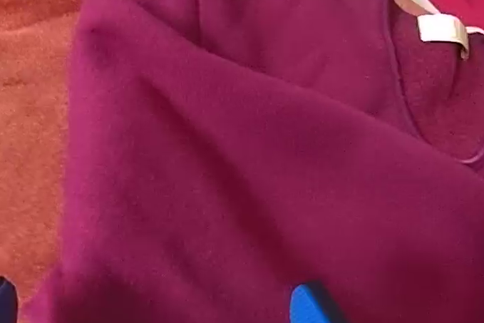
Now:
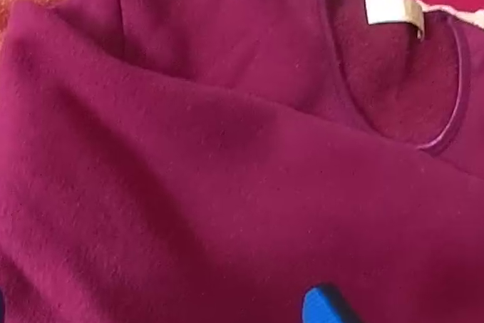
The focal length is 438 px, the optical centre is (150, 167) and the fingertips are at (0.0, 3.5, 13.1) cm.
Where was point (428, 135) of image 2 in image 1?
[470, 151]
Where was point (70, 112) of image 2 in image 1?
[154, 103]
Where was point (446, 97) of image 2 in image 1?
out of view
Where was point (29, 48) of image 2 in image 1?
[105, 36]
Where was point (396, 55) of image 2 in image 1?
[446, 74]
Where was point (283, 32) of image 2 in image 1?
[352, 43]
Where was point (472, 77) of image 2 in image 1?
out of view
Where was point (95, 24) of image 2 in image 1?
[174, 17]
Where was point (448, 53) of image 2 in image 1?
out of view
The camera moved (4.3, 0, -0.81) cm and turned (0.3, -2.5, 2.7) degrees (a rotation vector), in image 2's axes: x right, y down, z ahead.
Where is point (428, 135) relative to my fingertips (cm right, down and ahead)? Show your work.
Same point in image 1: (470, 151)
Lens distortion: too large to triangulate
Depth by eye ≈ 20.5 cm
Right of the camera ≈ 15.3 cm
Down from the camera ≈ -1.8 cm
From the fingertips = (right, down, depth) − fingertips = (15.3, -1.8, 20.5) − (0.0, 3.5, 13.1) = (15.3, -5.3, 7.4) cm
Is that point where the fingertips would close? no
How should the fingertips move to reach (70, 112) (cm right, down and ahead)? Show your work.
Same point in image 1: (154, 103)
Lens distortion: small
Without the rotation = (154, 103) rotated by (-0.3, 2.5, -2.7) degrees = (170, 105)
Shift in x = 170 − 70 = 100 px
Pixels from centre = 170 − 150 = 20 px
Depth = (focal length × move right − pixels from centre × move ahead) ÷ shift = (438 × 4.3 − 20 × (-0.81)) ÷ 100 = (1883.4 − (-16.2)) ÷ 100 = 1899.6 ÷ 100 = 19.0 cm
Right of the camera = (x − centre x) × depth ÷ focal length = (70 − 150) × 19.0 ÷ 438 = -3.5 cm
Down from the camera = (y − centre y) × depth ÷ focal length = (112 − 167) × 19.0 ÷ 438 = -2.4 cm
From the fingertips = (right, down, depth) − fingertips = (-3.5, -2.4, 19.0) − (0.0, 3.5, 13.1) = (-3.5, -5.9, 5.9) cm
Is that point where the fingertips would close? no
